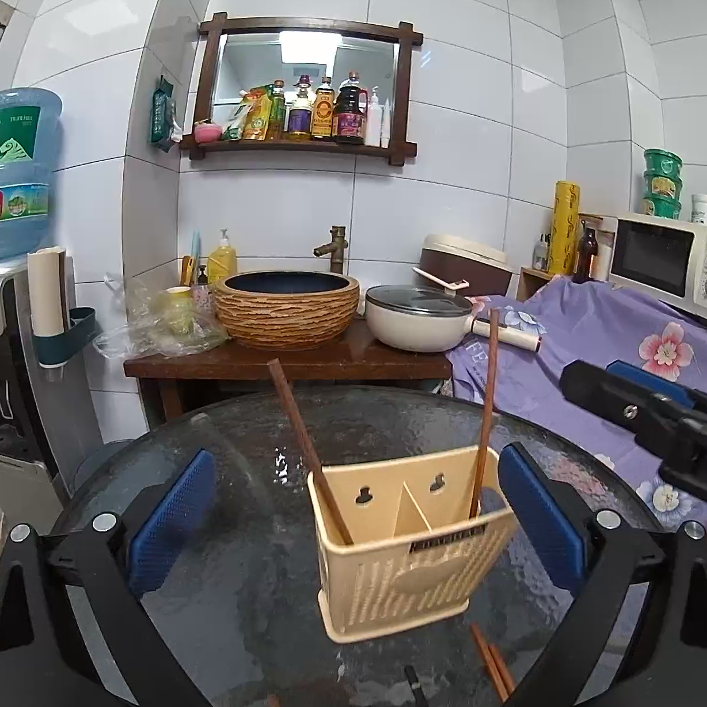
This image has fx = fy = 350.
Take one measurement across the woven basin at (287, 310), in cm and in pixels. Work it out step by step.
Actual size ≈ 35.5 cm
Opposite edges: (215, 311), (356, 311)
Size in pixels = 356 - 215 = 141 px
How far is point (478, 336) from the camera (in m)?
0.871
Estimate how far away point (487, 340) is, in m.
0.854
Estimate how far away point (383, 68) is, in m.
0.962
